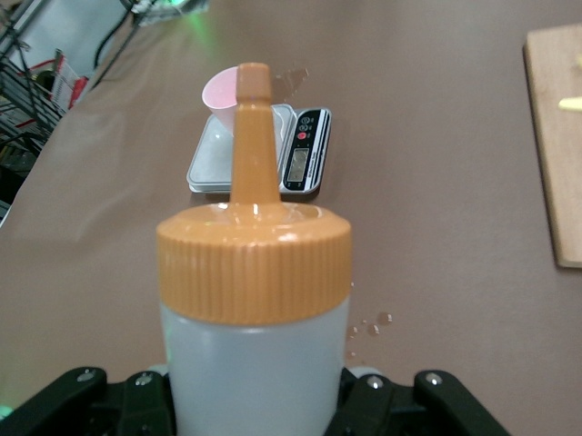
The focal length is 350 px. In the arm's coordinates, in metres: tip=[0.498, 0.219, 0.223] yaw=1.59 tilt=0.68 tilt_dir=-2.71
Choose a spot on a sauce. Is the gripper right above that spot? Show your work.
Sauce: at (255, 300)
Going straight down, the gripper lands at: (270, 347)
Error right in the picture ≈ 0.027 m (measured parallel to the ground, though from here the point appears left of the landing spot)
Error up in the picture ≈ -0.001 m
Picture right, in the arm's axes = (cos(yaw), sin(yaw)) = (cos(1.59), sin(1.59)) = (-0.019, 1.000)
Picture up, in the arm's axes = (-sin(yaw), cos(yaw)) = (-1.000, -0.019)
Move = error right × picture right + error up × picture up = 0.027 × (-0.019, 1.000) + (-0.001) × (-1.000, -0.019) = (0.000, 0.027) m
Target = tip + move = (0.498, 0.219) + (0.000, 0.027) = (0.498, 0.246) m
Distance to move = √(0.000² + 0.027²) = 0.027 m
Lined up (within 0.02 m)? 0.027 ≥ 0.02, so no
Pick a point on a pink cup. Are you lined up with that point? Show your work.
Pink cup: at (220, 92)
Going straight down, the gripper lands at: (270, 347)
Error right in the picture ≈ -0.119 m
Error up in the picture ≈ 0.334 m
Picture right, in the arm's axes = (cos(yaw), sin(yaw)) = (cos(1.59), sin(1.59)) = (-0.019, 1.000)
Picture up, in the arm's axes = (-sin(yaw), cos(yaw)) = (-1.000, -0.019)
Move = error right × picture right + error up × picture up = -0.119 × (-0.019, 1.000) + 0.334 × (-1.000, -0.019) = (-0.332, -0.125) m
Target = tip + move = (0.498, 0.219) + (-0.332, -0.125) = (0.166, 0.094) m
Distance to move = √((-0.332)² + (-0.125)²) = 0.355 m
Lined up (within 0.02 m)? 0.355 ≥ 0.02, so no
